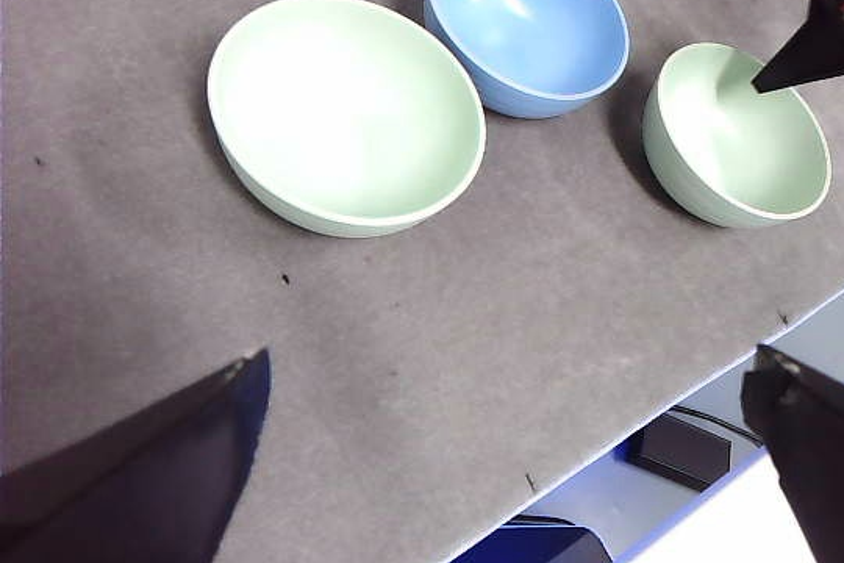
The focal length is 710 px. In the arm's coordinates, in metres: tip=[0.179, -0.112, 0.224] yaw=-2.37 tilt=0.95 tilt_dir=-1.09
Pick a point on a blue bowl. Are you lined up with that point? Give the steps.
Blue bowl: at (516, 3)
Going straight down, the gripper lands at: (329, 534)
Offset right in the image ≈ 0.083 m
Offset up in the image ≈ 0.341 m
Image right, in the arm's axes = (cos(yaw), sin(yaw)) = (cos(-2.37), sin(-2.37)) = (-0.717, -0.697)
Image up, in the arm's axes = (-sin(yaw), cos(yaw)) = (0.697, -0.717)
Move = offset right × image right + offset up × image up = 0.083 × (-0.717, -0.697) + 0.341 × (0.697, -0.717) = (0.178, -0.302) m
New position = tip + move = (0.179, -0.112) + (0.178, -0.302) = (0.357, -0.414) m
Length of the move = √(0.178² + (-0.302)²) = 0.351 m
Lined up (within 0.02 m)? 0.351 ≥ 0.02, so no
